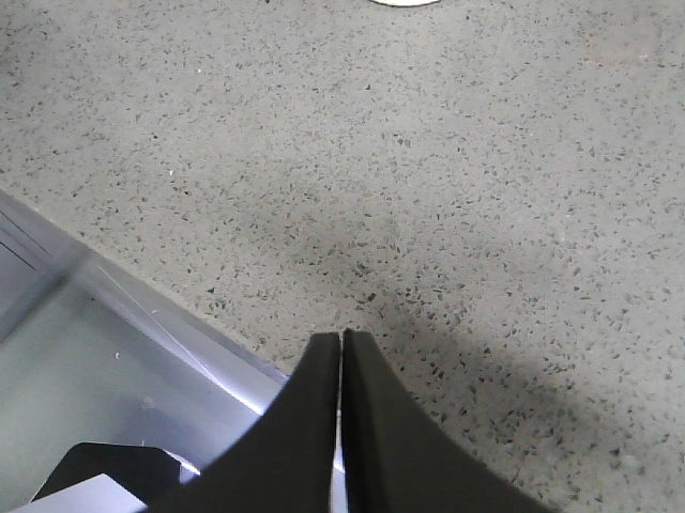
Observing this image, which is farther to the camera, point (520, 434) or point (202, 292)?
point (202, 292)

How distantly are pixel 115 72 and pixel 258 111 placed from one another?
0.277ft

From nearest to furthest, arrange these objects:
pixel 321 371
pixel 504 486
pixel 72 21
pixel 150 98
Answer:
pixel 504 486 < pixel 321 371 < pixel 150 98 < pixel 72 21

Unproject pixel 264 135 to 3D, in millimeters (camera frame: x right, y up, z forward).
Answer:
(-36, 53, 257)

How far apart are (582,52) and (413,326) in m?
0.175

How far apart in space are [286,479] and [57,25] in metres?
0.323

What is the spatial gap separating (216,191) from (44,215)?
0.259ft

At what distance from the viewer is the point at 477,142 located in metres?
0.248

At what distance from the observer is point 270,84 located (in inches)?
10.73

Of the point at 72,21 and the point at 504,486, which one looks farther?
the point at 72,21

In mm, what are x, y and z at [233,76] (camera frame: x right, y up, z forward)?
(-55, 88, 277)

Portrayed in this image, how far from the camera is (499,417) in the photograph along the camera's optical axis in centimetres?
18.7

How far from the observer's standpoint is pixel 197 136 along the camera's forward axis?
25.9cm

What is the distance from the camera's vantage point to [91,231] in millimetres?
236

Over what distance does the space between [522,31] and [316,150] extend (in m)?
0.131

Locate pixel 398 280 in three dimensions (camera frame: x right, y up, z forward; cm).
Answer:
(2.4, -1.5, 21.5)

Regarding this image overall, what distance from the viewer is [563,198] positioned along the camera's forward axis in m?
0.230

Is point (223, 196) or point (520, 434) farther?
point (223, 196)

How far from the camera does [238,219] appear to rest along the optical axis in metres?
0.234

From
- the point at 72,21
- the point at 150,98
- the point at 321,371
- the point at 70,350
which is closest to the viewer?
the point at 321,371

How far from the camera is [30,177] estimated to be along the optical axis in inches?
9.94

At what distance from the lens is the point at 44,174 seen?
0.830ft

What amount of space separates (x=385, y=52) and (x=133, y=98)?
5.25 inches
